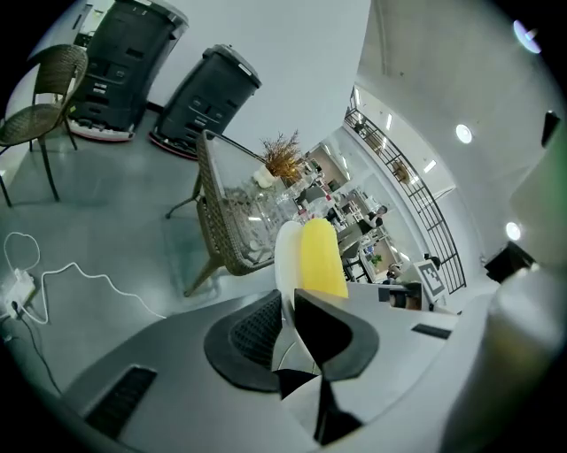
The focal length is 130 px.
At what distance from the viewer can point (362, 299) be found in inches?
5.82

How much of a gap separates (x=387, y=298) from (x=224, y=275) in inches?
39.97

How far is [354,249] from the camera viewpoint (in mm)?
2079

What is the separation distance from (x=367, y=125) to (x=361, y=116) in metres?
0.476

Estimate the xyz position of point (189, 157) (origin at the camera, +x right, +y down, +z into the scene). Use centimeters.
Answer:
(-99.0, -70.7, 111.6)

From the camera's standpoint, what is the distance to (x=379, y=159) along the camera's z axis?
12.491ft

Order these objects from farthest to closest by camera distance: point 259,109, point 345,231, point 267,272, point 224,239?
1. point 345,231
2. point 259,109
3. point 267,272
4. point 224,239

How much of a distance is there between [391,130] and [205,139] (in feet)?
20.501

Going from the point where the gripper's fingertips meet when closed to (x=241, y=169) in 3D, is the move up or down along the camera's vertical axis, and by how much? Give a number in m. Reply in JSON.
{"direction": "up", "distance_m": 0.317}

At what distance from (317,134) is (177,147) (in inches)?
107.92

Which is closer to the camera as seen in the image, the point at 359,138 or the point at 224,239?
the point at 224,239

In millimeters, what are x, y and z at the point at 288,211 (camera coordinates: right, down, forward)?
(17, -84, 764)

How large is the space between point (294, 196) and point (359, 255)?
70.77 inches

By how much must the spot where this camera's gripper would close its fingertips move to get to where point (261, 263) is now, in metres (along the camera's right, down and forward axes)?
(-0.076, 0.055, 0.264)

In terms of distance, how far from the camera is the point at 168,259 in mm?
652

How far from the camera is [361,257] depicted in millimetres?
1993

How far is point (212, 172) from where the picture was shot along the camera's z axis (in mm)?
396

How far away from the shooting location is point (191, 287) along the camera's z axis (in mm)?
599

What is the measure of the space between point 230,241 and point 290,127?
2507mm

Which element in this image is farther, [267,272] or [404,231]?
[404,231]

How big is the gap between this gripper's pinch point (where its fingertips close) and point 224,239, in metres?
0.287

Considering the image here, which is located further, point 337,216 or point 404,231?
point 404,231

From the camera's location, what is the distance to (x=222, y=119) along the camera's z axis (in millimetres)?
1005

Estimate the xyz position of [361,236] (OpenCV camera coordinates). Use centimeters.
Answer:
(196.3, 28.9, 316.4)

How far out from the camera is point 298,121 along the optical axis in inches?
79.73

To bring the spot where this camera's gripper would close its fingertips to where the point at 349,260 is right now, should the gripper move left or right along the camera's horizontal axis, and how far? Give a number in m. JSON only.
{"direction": "right", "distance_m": 1.052}

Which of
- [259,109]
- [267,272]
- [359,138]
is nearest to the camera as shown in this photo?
[267,272]
